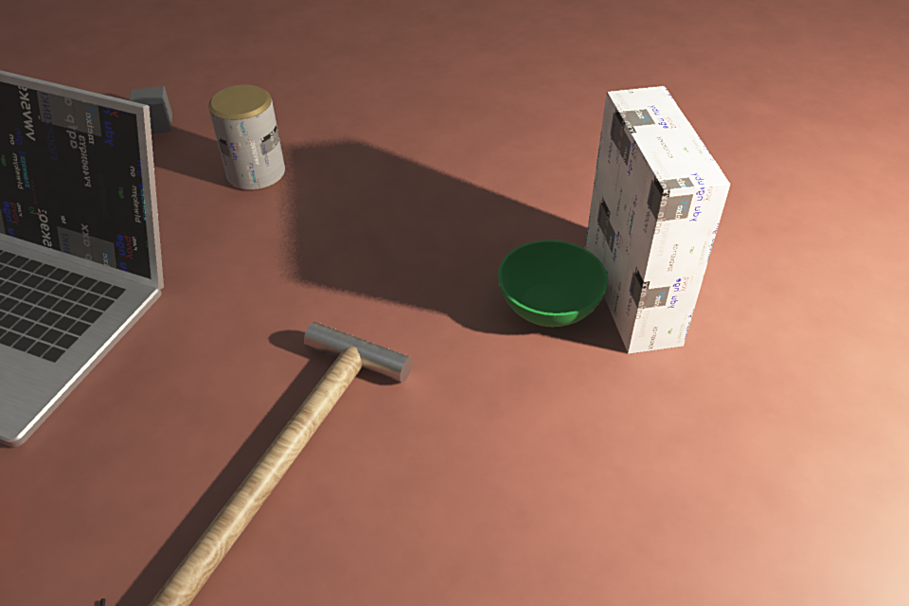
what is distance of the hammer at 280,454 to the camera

71.1 cm.

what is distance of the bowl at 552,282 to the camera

88.6 cm.

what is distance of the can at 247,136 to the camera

95.6 cm.

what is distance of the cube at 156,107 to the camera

108.1 cm.

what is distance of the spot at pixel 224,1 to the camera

138.8 cm.

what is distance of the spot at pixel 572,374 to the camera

80.2 cm.

